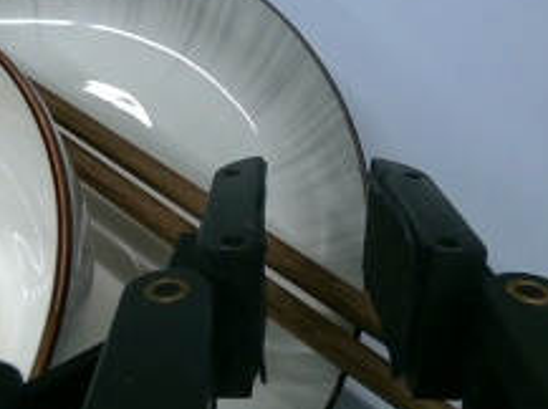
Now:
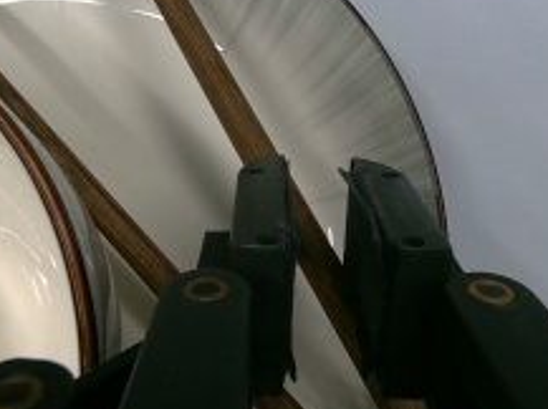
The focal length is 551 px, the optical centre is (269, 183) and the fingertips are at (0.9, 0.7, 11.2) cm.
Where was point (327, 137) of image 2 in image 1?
[276, 147]
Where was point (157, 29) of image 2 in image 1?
[119, 43]
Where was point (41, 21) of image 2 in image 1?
[18, 40]
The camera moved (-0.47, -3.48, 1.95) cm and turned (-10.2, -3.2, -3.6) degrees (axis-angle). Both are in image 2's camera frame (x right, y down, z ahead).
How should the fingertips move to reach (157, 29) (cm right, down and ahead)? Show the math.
Same point in image 1: (119, 43)
Lens distortion: small
Corrected for the turn = (119, 43) rotated by (10.2, 3.2, 3.6) degrees = (156, -74)
Parallax in y = -74 - 29 = -103 px
Pixels from centre = -74 - 183 = -257 px
Depth = (focal length · move down - pixels from centre · move ahead) / parallax = (551 · (-3.48) - (-257) · 1.95) / (-103) = (-1917.48 - (-501.15)) / (-103) = -1416.33 / (-103) = 13.8 cm
Right of the camera = (x - centre x) · depth / focal length = (157 - 269) · 13.8 / 551 = -2.8 cm
Down from the camera = (y - centre y) · depth / focal length = (29 - 183) · 13.8 / 551 = -3.9 cm
Offset = (right, down, depth) - fingertips = (-2.8, -3.9, 13.8) - (0.9, 0.7, 11.2) = (-3.7, -4.6, 2.6) cm
Is that point where the fingertips would close? no
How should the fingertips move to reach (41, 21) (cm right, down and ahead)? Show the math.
Same point in image 1: (18, 40)
Lens distortion: small
Corrected for the turn = (18, 40) rotated by (10.2, 3.2, 3.6) degrees = (52, -82)
Parallax in y = -82 - 21 = -103 px
Pixels from centre = -82 - 183 = -265 px
Depth = (focal length · move down - pixels from centre · move ahead) / parallax = (551 · (-3.48) - (-265) · 1.95) / (-103) = (-1917.48 - (-516.75)) / (-103) = -1400.73 / (-103) = 13.6 cm
Right of the camera = (x - centre x) · depth / focal length = (41 - 269) · 13.6 / 551 = -5.6 cm
Down from the camera = (y - centre y) · depth / focal length = (21 - 183) · 13.6 / 551 = -4.0 cm
Offset = (right, down, depth) - fingertips = (-5.6, -4.0, 13.6) - (0.9, 0.7, 11.2) = (-6.5, -4.7, 2.4) cm
Is that point where the fingertips would close? no
